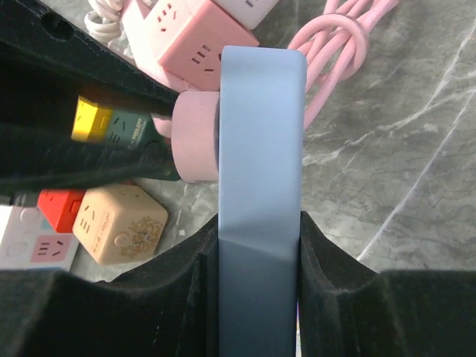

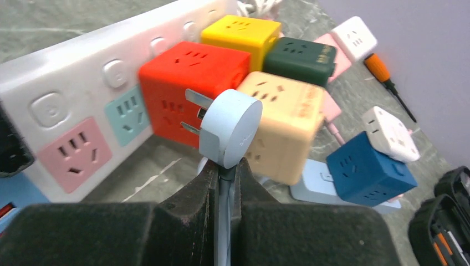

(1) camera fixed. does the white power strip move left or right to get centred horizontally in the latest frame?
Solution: right
